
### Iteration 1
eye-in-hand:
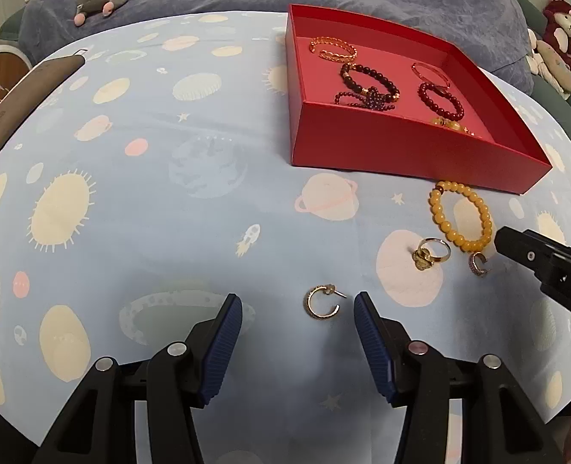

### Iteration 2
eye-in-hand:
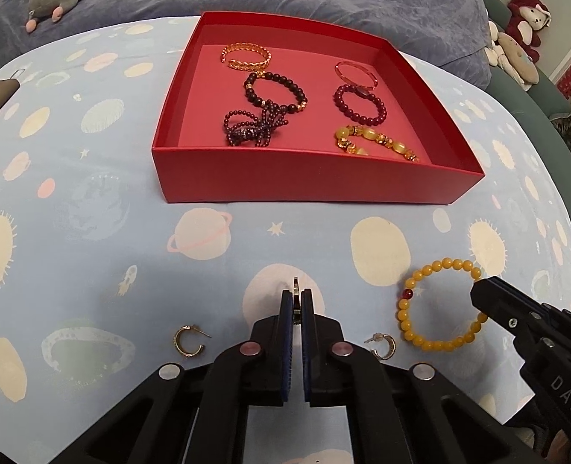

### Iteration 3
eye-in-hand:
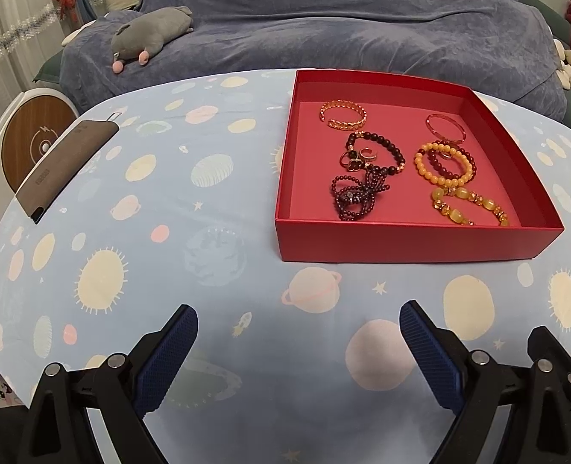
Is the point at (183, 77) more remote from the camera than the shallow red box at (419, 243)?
yes
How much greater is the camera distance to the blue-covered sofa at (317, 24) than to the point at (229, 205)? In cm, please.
I'd say 50.2 cm.
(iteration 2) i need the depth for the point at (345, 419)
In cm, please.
The point at (345, 419) sits about 12.1 cm away.
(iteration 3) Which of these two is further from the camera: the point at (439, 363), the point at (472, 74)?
The point at (472, 74), I'd say.
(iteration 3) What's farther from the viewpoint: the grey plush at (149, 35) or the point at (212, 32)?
The point at (212, 32).
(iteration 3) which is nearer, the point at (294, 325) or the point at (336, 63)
The point at (294, 325) is nearer the lens.
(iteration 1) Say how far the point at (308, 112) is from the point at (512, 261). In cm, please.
roughly 19.2 cm
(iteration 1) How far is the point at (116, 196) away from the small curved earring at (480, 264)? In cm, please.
It's about 25.1 cm.
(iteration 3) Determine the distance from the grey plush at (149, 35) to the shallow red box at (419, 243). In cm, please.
112.1 cm or so.
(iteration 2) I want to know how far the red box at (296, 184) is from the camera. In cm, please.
15.6 cm from the camera.
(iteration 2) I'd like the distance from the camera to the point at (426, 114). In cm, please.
Around 22.6 cm.
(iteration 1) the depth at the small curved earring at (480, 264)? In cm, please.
Maybe 14.6 cm.
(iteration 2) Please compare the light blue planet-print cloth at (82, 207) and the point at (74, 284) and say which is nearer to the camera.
Looks like the point at (74, 284).
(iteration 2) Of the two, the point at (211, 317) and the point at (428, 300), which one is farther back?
Looks like the point at (428, 300).
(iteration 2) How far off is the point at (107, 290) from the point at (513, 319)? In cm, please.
~22.7 cm
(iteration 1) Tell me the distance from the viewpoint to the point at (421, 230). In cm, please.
It's roughly 15.2 cm from the lens.
